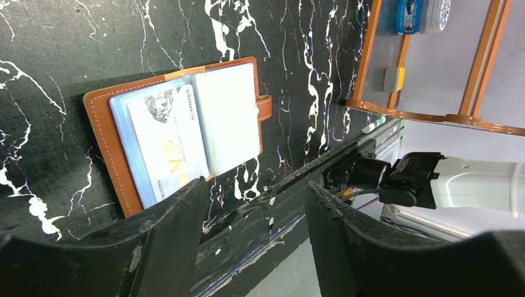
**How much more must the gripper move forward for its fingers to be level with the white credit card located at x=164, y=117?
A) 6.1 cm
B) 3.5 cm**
A

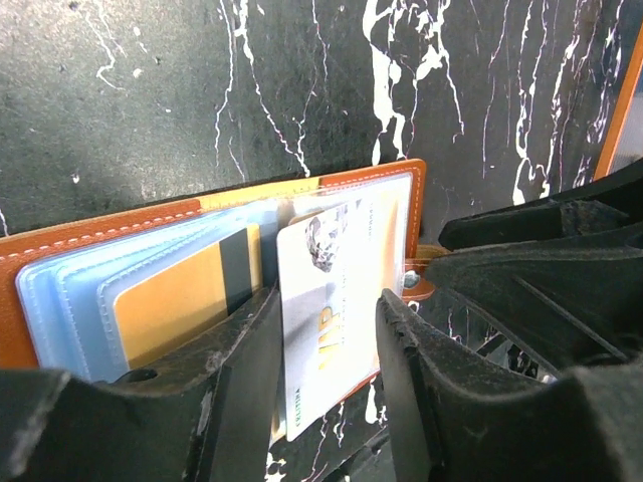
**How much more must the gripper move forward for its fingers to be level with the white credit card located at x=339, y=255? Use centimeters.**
1.4 cm.

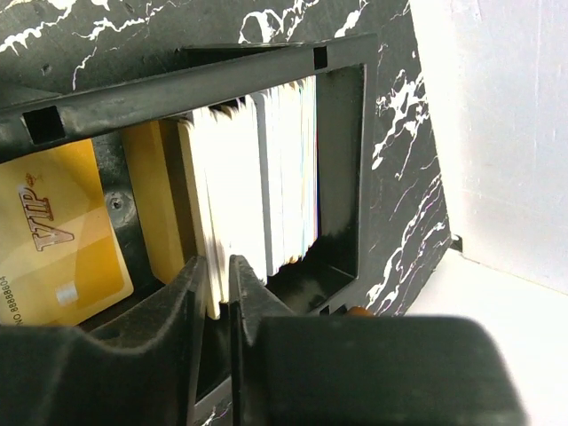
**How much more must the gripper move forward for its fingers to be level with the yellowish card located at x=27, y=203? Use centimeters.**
1.3 cm.

